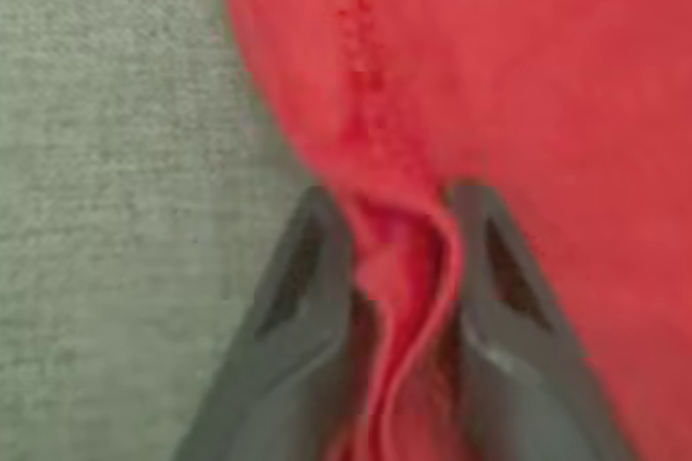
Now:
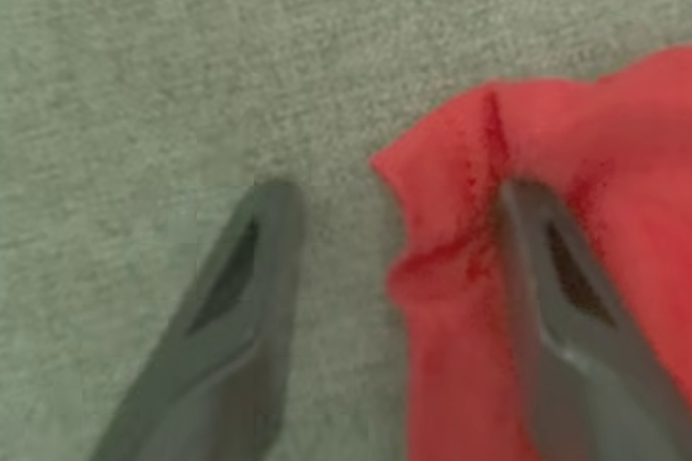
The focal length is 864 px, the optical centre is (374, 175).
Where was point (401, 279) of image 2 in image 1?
out of view
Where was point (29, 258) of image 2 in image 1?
out of view
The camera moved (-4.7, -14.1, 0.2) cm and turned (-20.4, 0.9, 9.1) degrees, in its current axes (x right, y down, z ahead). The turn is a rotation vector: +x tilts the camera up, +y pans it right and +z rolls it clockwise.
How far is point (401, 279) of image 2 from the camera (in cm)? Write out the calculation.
Match in image 1: out of view, so can't triangulate
Depth by eye ≈ 9.7 cm
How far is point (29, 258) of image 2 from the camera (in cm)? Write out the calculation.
Match in image 1: out of view, so can't triangulate
Depth by eye ≈ 9.4 cm
